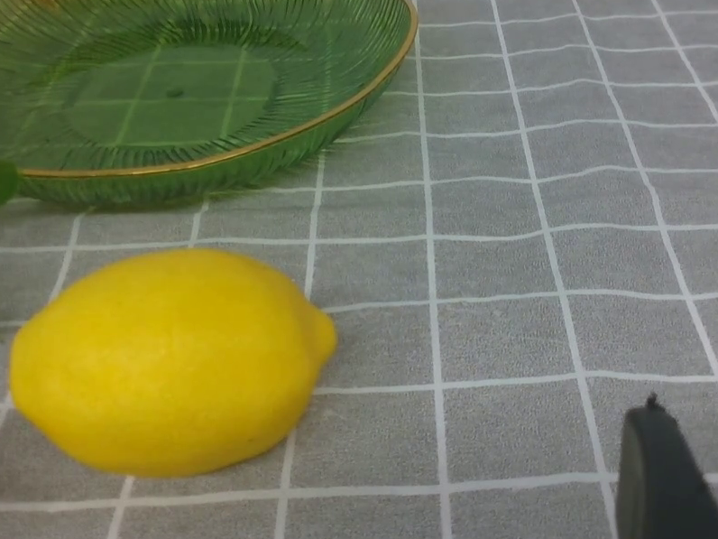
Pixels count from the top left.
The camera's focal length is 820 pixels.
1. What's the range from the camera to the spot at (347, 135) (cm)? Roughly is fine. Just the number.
39
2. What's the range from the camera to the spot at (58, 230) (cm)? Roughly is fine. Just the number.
35
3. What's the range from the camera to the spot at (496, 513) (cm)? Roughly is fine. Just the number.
23
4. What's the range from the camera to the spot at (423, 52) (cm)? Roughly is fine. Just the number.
44
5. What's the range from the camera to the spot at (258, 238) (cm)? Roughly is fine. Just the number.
33
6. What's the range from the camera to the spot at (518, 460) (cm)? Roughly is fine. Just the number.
25
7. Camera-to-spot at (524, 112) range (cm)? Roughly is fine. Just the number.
39
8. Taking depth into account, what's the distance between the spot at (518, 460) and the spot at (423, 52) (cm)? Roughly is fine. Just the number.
27
